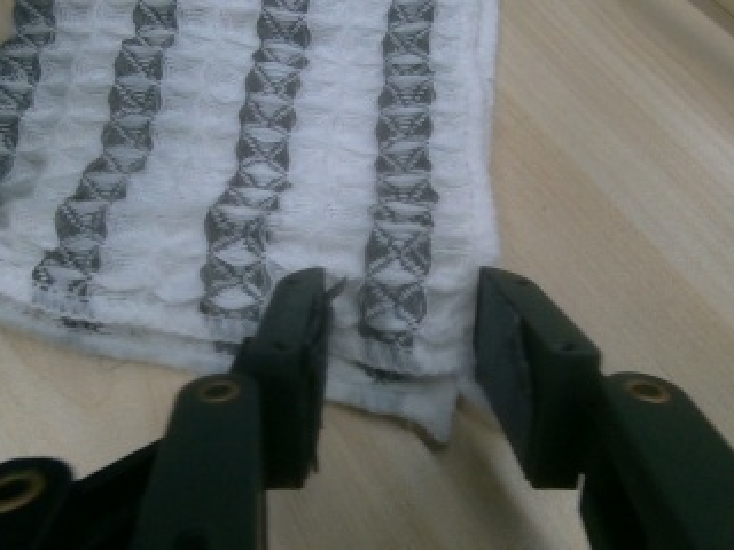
The distance from the camera to the surface at (230,72) is 13.3cm.
The surface at (693,67) is at a depth of 14.0cm.
The straight-line distance between the surface at (368,44) and the surface at (464,95) is 3.2cm.
The real-world distance between the surface at (693,67) and the surface at (230,72) is approximately 12.8cm.
